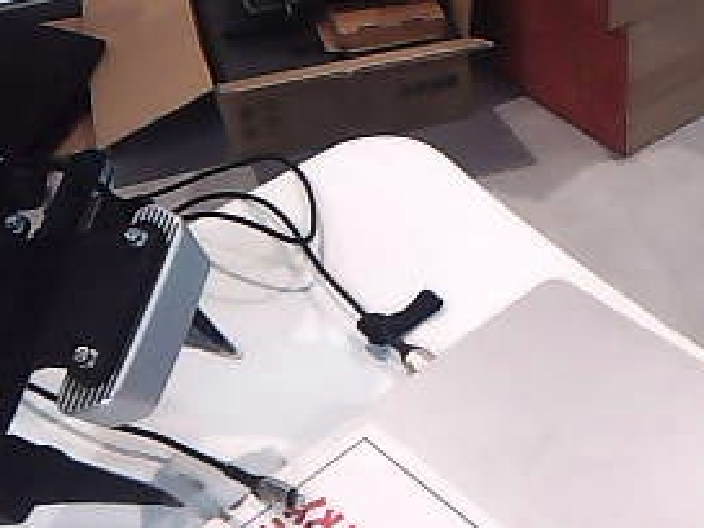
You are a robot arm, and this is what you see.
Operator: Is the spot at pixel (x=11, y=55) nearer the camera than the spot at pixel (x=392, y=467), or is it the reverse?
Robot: The spot at pixel (x=392, y=467)
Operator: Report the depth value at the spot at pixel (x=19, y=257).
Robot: Roughly 1.5 feet
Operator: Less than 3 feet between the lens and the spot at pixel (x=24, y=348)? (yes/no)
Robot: Yes
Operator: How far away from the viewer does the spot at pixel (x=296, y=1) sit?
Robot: Roughly 6.3 feet
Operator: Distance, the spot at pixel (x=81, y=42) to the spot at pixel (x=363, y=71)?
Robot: Roughly 1.6 feet
